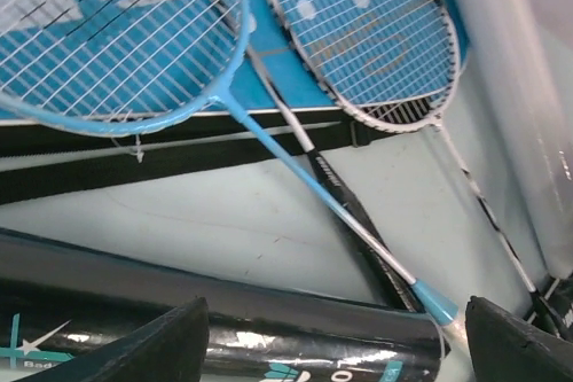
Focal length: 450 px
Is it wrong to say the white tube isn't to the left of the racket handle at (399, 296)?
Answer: no
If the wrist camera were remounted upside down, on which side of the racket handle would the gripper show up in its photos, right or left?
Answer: right
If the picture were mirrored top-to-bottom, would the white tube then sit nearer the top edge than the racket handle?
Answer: no
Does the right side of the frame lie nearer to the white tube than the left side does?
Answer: yes
